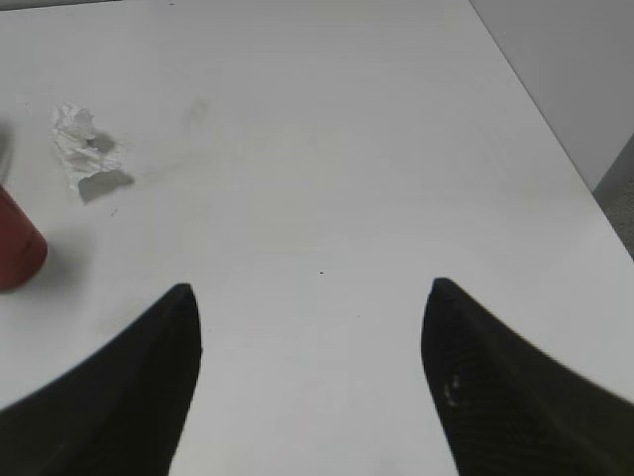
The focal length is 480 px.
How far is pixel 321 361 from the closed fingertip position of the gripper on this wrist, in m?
0.233

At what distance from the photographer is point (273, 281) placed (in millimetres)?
385

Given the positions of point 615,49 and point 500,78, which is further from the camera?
point 500,78

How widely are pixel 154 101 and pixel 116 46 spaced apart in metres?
0.123

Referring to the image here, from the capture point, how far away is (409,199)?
0.432 m

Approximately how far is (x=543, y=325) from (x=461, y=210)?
0.116 meters

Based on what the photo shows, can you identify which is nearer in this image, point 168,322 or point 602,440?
point 602,440

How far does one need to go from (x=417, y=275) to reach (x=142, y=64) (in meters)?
0.405

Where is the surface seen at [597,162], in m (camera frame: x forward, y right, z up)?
(0.424, 0.241, 0.050)

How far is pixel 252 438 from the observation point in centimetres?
31.3

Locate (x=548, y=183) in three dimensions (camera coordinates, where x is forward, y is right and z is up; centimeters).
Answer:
(43.9, 20.5, 3.2)

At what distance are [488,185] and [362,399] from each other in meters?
0.227

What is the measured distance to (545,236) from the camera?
403mm

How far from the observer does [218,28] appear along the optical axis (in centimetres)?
60.6

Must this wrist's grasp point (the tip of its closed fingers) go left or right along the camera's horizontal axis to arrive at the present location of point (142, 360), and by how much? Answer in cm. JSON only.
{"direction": "left", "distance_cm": 2.8}

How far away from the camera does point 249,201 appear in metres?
0.437

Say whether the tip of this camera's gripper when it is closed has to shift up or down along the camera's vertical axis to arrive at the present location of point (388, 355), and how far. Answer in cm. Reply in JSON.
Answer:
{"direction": "down", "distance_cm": 7.0}

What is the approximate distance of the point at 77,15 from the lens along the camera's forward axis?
635mm

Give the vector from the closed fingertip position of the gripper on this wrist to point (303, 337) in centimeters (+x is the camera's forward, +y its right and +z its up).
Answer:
(23.3, -1.0, -6.0)

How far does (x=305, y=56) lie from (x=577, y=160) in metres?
0.311

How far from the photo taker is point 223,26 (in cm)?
60.9

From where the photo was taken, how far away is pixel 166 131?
1.636 feet

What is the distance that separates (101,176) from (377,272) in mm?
275

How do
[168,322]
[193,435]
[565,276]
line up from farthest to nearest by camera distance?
[565,276] → [193,435] → [168,322]

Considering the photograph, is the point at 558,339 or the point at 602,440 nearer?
the point at 602,440

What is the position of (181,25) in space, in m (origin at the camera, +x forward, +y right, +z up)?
(0.613, -0.172, 0.244)

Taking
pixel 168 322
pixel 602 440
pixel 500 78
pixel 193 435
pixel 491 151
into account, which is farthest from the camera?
pixel 500 78
